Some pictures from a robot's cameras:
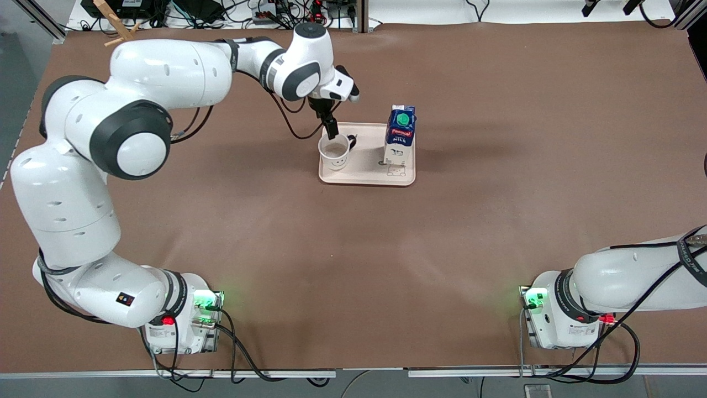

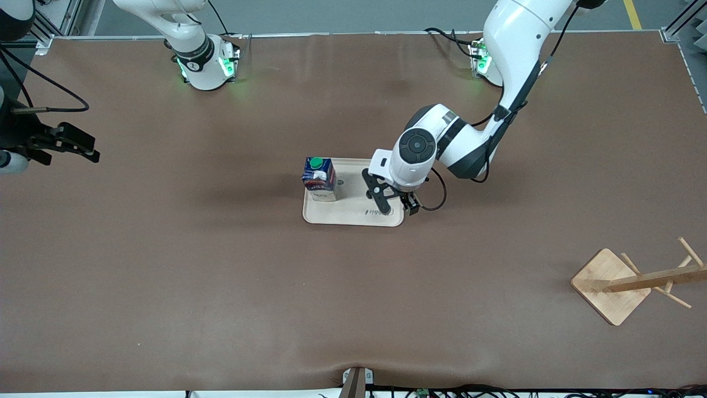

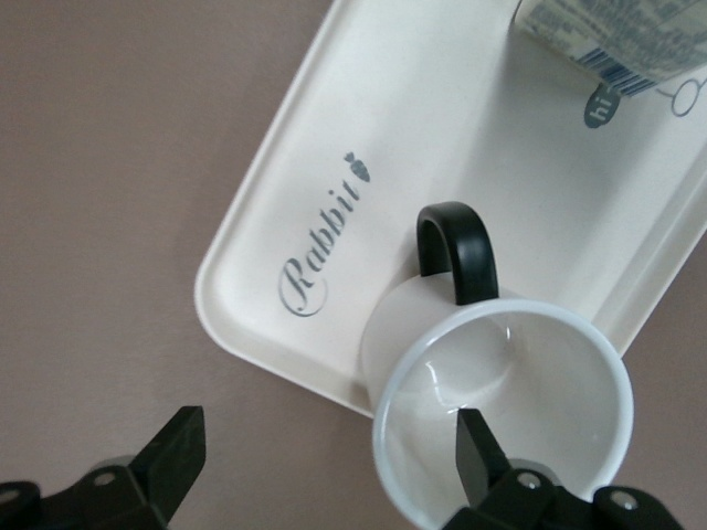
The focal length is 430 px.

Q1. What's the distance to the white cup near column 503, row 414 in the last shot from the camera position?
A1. 22.9 cm

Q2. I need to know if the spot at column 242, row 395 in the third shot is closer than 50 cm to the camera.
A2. Yes

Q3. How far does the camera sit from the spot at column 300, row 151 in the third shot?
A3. 21.0 cm

